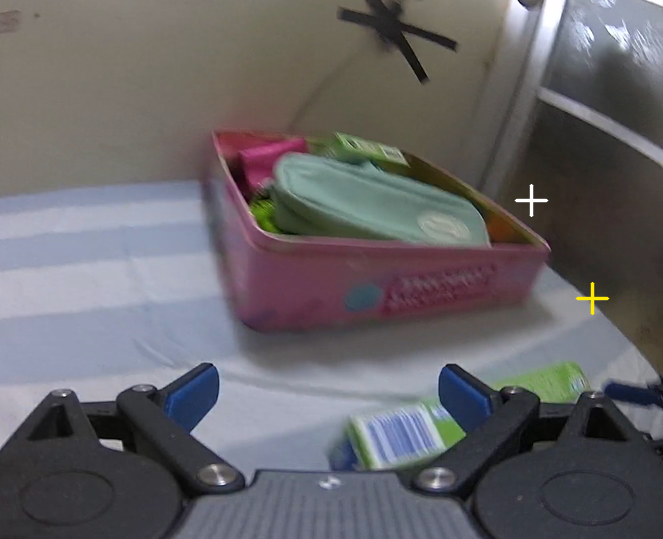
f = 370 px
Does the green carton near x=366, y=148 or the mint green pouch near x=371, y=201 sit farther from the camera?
the green carton

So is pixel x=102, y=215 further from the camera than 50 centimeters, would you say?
nope

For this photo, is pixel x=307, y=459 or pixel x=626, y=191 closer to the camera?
pixel x=307, y=459

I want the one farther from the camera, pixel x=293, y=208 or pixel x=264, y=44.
pixel x=264, y=44

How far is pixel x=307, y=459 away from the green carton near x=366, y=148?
about 31.9 centimeters

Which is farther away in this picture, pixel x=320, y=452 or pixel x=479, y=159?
pixel x=479, y=159

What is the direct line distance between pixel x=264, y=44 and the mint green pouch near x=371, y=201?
about 23.9 centimeters

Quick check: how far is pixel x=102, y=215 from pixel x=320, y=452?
about 30.7 centimeters

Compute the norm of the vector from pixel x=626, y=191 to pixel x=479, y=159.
about 28.6 centimeters

